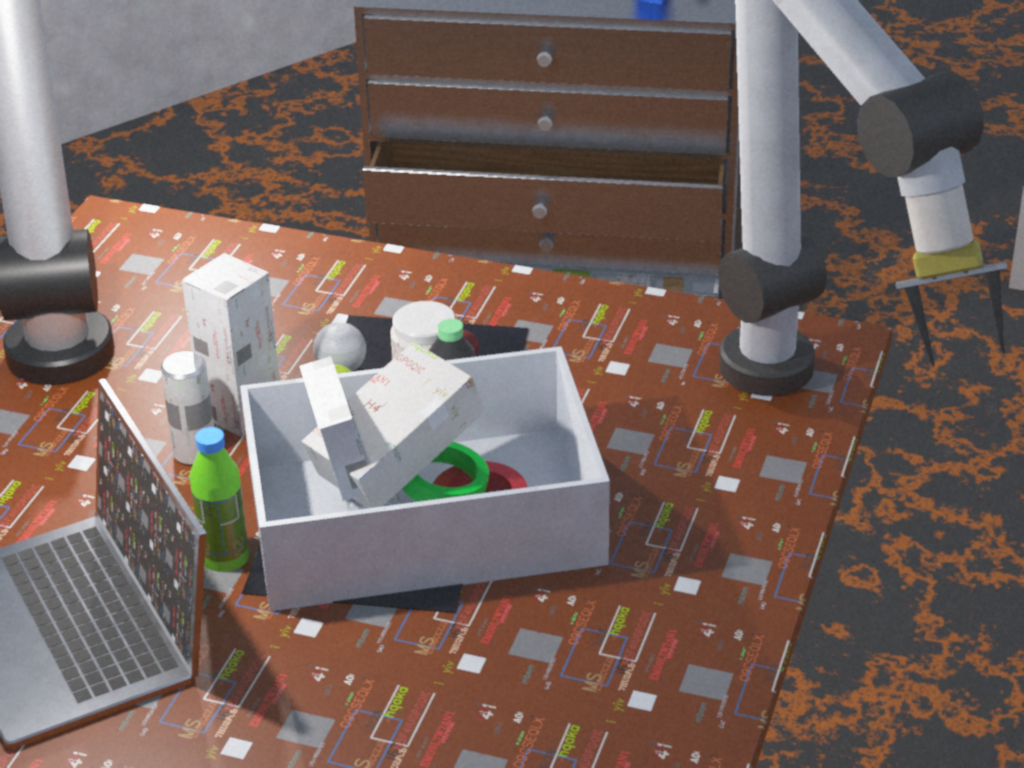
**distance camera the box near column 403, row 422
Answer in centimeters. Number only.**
228

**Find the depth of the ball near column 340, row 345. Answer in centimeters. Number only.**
258

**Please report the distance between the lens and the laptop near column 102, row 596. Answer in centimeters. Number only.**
227

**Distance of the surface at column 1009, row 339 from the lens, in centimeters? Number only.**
422

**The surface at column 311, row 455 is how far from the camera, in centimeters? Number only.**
231

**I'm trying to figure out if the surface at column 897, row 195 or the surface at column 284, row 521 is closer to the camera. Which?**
surface at column 284, row 521

